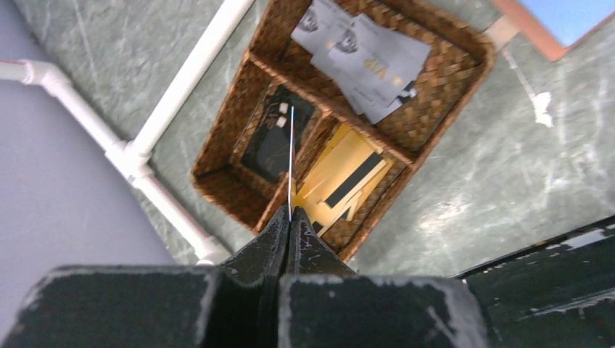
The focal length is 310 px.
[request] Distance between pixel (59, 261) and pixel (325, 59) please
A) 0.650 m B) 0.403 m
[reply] B
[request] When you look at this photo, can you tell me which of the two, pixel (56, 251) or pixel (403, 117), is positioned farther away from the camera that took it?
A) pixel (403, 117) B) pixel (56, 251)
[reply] B
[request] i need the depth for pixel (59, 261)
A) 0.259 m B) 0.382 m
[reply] B
